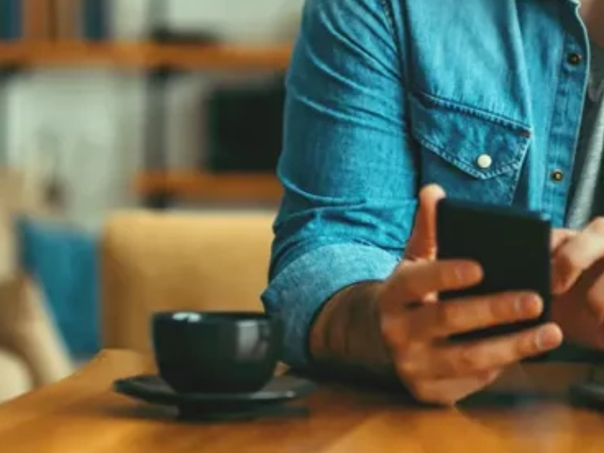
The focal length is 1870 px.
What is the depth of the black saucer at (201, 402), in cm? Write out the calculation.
Edge pixels: (112, 387), (314, 390)
True span ≈ 12.2 cm
Span in pixels = sqrt((314 - 112)^2 + (390 - 387)^2) = 202 px
Distance = focal length * true span / span in pixels = 1870 * 12.2 / 202 = 112.9 cm
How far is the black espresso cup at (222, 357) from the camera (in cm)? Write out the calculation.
Edge pixels: (153, 351), (278, 351)
True span ≈ 7.6 cm
Span in pixels = 278 - 153 = 125 px
Distance = focal length * true span / span in pixels = 1870 * 7.6 / 125 = 113.7 cm
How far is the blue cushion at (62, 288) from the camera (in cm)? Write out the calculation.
Edge pixels: (70, 224), (74, 360)
True span ≈ 34.0 cm
Span in pixels = sqrt((74 - 70)^2 + (360 - 224)^2) = 136 px
Distance = focal length * true span / span in pixels = 1870 * 34.0 / 136 = 467.5 cm
